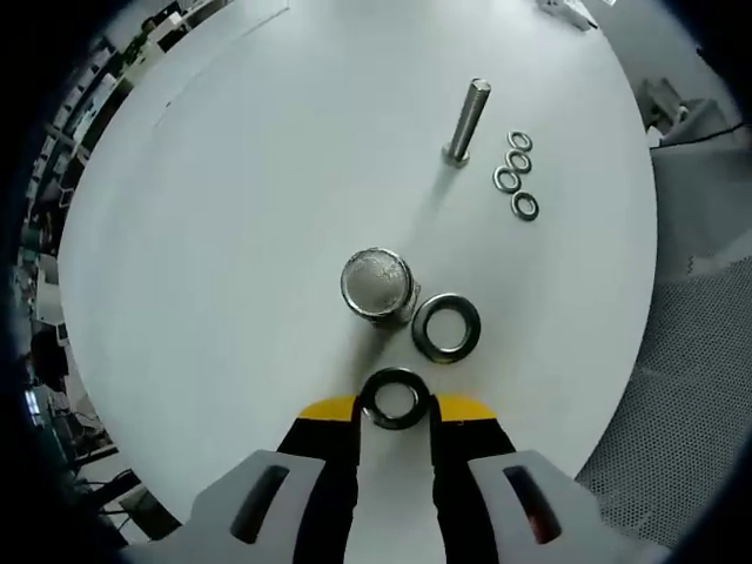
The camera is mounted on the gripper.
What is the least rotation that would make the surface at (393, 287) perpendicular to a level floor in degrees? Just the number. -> 88
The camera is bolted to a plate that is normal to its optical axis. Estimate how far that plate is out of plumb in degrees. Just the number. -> 82
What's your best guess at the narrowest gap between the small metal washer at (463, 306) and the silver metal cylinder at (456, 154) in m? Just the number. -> 0.076
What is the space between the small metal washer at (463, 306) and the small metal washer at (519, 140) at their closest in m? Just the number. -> 0.108
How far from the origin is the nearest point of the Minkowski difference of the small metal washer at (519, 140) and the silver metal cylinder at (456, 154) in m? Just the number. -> 0.038
